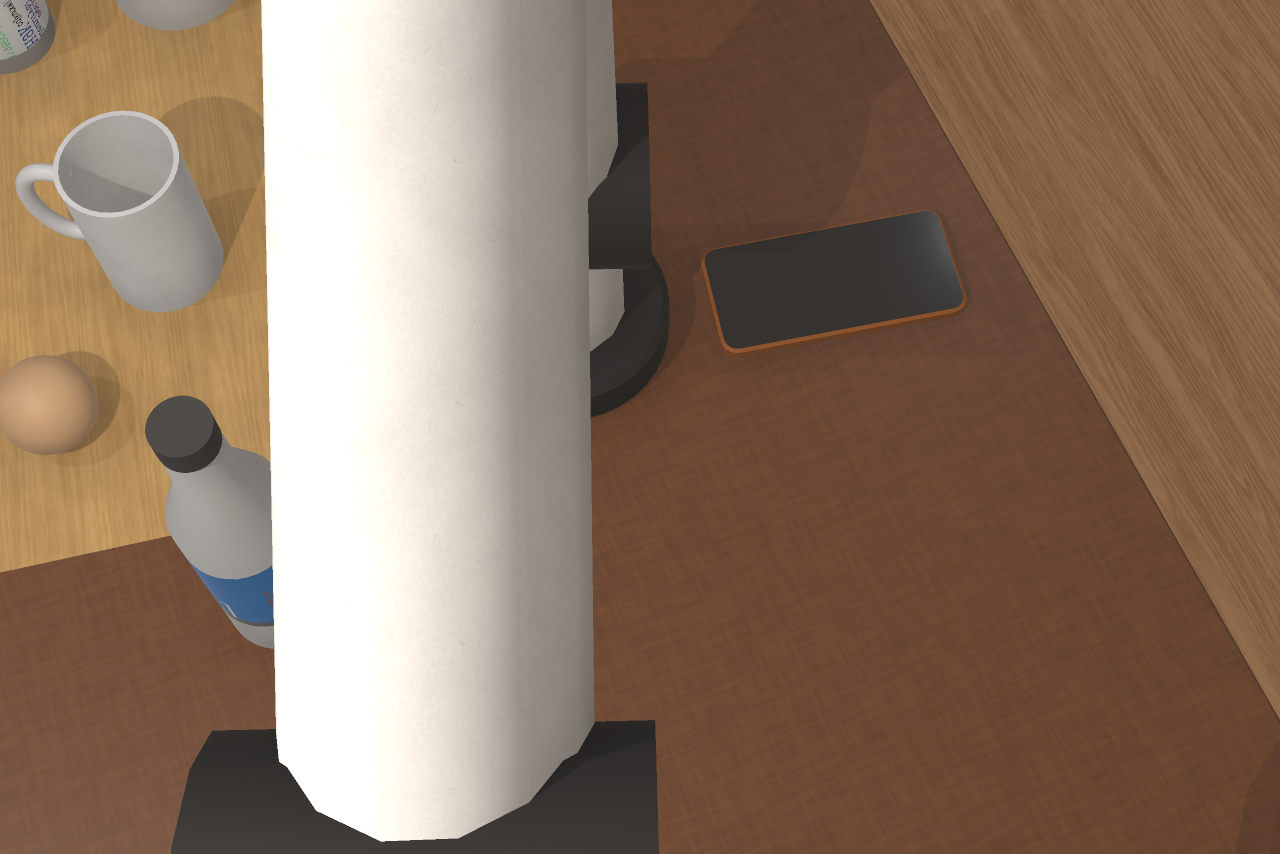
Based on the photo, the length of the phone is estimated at 5.9 inches.
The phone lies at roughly 41.5 inches from the camera.
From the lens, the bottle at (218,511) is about 32.3 inches away.
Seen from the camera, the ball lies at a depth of 38.5 inches.
